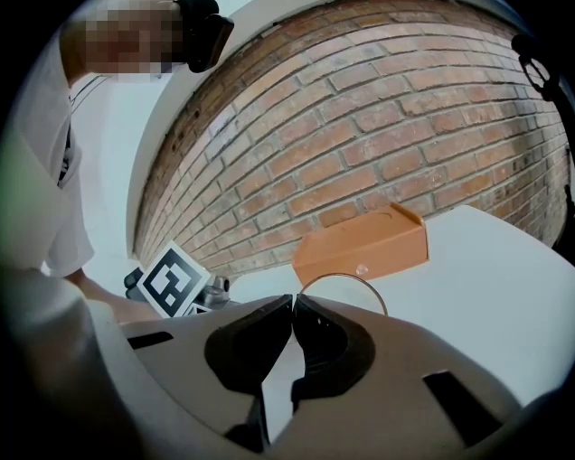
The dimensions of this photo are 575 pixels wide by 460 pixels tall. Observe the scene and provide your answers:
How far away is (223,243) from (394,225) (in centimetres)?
55.0

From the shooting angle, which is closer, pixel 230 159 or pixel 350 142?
pixel 350 142

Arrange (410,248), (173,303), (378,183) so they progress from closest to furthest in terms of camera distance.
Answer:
(173,303)
(410,248)
(378,183)

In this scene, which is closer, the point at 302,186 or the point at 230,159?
the point at 302,186

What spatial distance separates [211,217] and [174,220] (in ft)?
1.08

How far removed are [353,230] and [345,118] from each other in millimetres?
255

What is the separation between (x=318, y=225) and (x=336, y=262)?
0.500ft

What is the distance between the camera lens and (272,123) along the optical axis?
0.980ft

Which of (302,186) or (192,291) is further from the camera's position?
(302,186)

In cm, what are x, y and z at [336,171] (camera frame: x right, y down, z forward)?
(11.5, -13.9, 29.6)

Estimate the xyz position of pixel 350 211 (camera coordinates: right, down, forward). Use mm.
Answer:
(156, -47, 319)

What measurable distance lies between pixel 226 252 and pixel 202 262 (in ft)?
0.74

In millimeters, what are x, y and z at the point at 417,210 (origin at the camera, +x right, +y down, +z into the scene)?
(318, -49, 256)

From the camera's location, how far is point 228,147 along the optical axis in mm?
364

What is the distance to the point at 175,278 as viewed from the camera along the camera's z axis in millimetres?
108

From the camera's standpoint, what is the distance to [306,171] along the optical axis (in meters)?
0.32

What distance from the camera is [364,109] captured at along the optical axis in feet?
0.72

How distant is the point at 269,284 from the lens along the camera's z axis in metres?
0.38

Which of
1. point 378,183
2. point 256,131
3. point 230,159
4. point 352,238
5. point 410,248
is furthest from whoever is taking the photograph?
point 230,159

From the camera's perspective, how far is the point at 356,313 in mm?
72

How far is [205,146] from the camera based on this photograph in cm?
38.8

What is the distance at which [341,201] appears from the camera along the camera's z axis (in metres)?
0.32

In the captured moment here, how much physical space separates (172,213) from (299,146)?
71.1 cm
